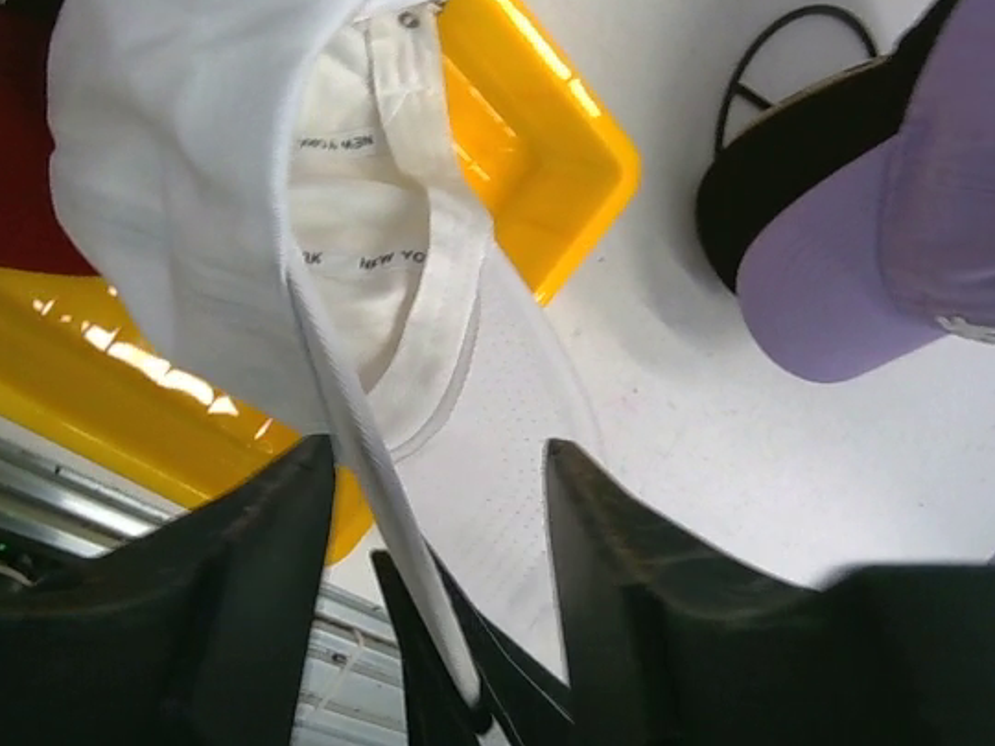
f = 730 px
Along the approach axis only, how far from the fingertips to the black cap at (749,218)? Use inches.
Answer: Approximately 9.5 in.
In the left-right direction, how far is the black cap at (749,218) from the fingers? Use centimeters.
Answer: Right: 16.2 cm.
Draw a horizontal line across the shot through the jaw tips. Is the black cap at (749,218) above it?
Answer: Yes.
